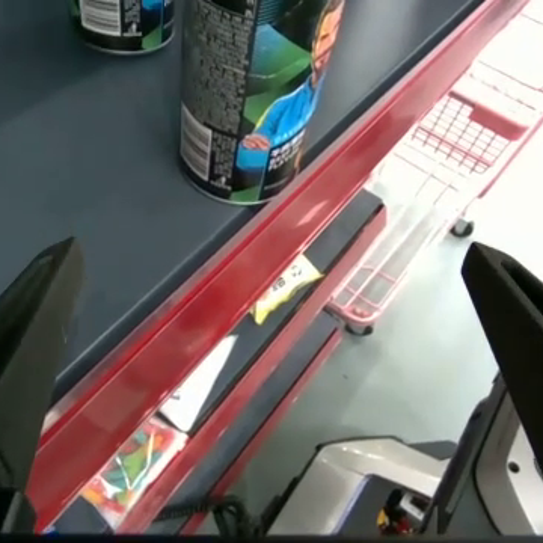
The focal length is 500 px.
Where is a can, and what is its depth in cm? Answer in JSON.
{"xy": [258, 42], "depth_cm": 18.4}
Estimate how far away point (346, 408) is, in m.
1.22
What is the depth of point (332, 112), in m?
0.30
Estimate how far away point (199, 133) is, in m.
0.23
